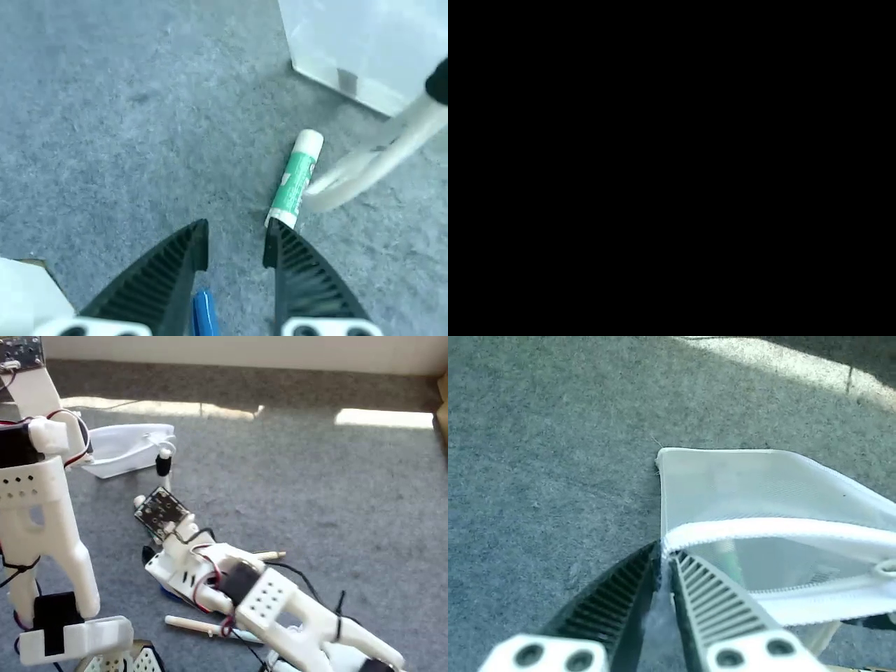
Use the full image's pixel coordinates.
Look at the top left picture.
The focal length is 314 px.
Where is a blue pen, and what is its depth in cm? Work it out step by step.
Location: (204, 316)
Endpoints: (193, 312), (215, 312)
Span in the image = 215 - 193 = 22 px
Actual span ≈ 1.3 cm
Distance from the camera = focal length * actual span / span in the image = 314 * 1.3 / 22 = 18.6 cm
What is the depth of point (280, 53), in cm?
29.6
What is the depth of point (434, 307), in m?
0.201
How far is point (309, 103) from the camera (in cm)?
27.1
